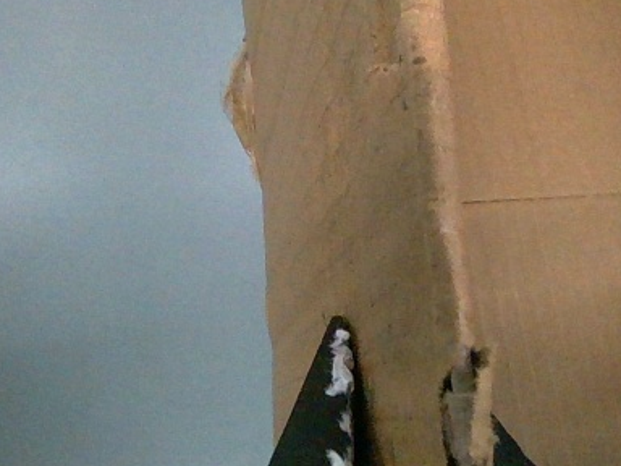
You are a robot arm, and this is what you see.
> closer one? the point at (561, 408) / the point at (354, 60)
point at (354, 60)
> How far is the point at (460, 67) located from the point at (561, 408) (cm)? Just the number.
15.4
> At what distance from the camera does the point at (397, 343) appear (cm)? Just the number.
7.6
> Which is the far one, the point at (298, 131) or the point at (460, 67)?
point at (460, 67)
